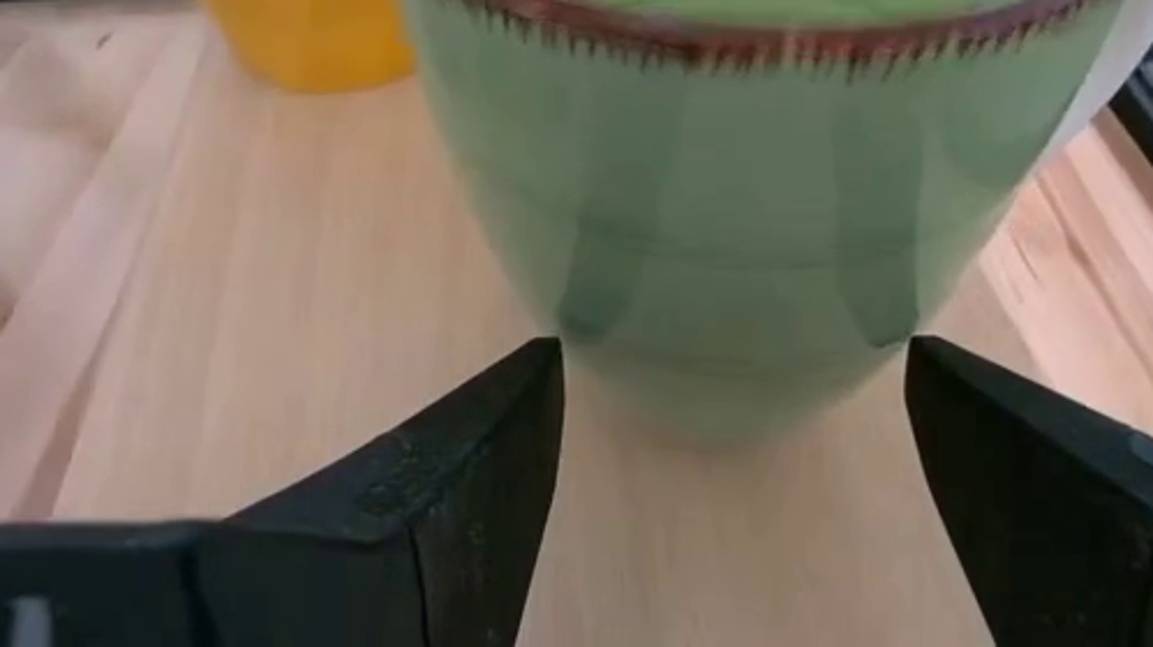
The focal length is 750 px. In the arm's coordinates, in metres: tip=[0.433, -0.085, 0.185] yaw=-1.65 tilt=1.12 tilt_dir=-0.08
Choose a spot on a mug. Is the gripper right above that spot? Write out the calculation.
Mug: pixel (763, 91)
Where the gripper would land: (741, 392)
Offset right in the picture ≈ -0.002 m
Offset up in the picture ≈ -0.010 m, ignoring height (the point only appears above the landing spot because of the viewpoint)
Picture right, in the arm's axes = (cos(yaw), sin(yaw)) = (cos(-1.65), sin(-1.65)) = (-0.079, -0.997)
Picture up, in the arm's axes = (-sin(yaw), cos(yaw)) = (0.997, -0.079)
Move = offset right × picture right + offset up × picture up = -0.002 × (-0.079, -0.997) + (-0.010) × (0.997, -0.079) = (-0.010, 0.003) m
Goal = tip + move = (0.433, -0.085) + (-0.010, 0.003) = (0.423, -0.082) m
Length of the move = √((-0.010)² + 0.003²) = 0.010 m
Lined up (within 0.02 m)? 0.010 < 0.02, so yes
